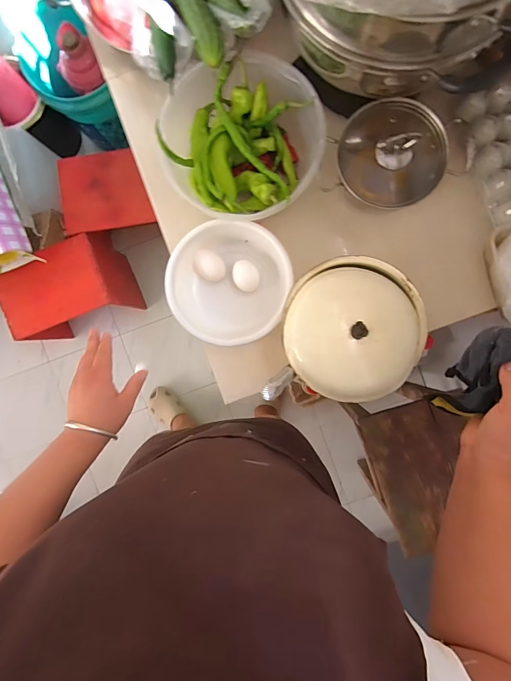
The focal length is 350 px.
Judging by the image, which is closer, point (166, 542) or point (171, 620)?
point (171, 620)

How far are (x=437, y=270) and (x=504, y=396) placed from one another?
0.333 metres

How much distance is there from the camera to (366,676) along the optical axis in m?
0.175

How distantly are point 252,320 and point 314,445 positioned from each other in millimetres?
925

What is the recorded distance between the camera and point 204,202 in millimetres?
555

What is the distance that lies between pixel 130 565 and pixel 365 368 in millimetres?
357

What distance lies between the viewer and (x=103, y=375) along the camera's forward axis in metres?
0.453

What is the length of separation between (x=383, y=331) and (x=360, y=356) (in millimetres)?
47

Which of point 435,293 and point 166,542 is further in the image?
point 435,293

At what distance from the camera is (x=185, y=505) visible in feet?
0.923

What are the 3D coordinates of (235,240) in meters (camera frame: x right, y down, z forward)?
(-0.032, -0.165, 0.575)

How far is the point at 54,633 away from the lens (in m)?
0.190

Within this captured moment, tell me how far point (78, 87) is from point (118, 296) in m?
0.644

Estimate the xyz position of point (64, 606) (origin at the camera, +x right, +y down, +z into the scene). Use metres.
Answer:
(-0.110, 0.154, 0.202)

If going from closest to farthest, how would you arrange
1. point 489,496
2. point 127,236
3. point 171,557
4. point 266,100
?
point 171,557 → point 489,496 → point 266,100 → point 127,236

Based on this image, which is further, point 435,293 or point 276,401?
point 276,401

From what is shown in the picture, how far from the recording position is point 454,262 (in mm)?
594

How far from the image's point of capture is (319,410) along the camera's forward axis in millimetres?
1347

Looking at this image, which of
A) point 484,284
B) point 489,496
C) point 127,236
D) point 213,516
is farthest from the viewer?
point 127,236

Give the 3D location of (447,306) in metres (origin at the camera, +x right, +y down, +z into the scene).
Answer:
(0.330, -0.058, 0.601)

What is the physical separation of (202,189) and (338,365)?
344mm

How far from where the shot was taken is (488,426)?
336 millimetres

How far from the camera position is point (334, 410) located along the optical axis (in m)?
1.335
